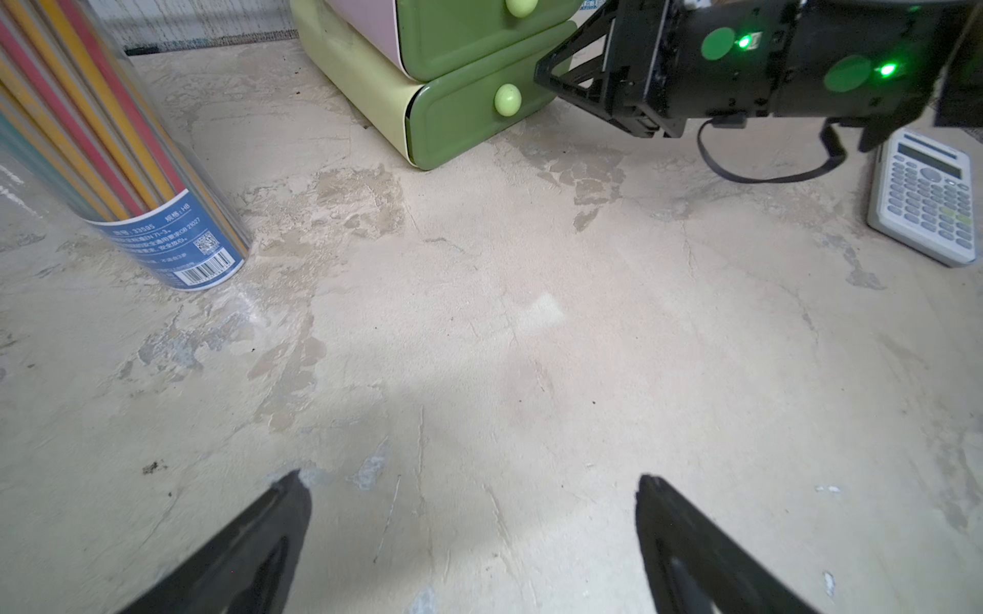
Prompt: what's the forward distance to the drawer at [431, 35] from the fingertips along the gripper's axis
Report lengths in inches.
Response: 8.0 inches

Prompt: Camera view: the drawer at [431, 35] left or right of the gripper?
Response: left

Prompt: on the wrist cam picture how far up or down is the drawer at [431, 35] from where the fingers aim
Report lengths in inches.
Response: 5.1 inches up

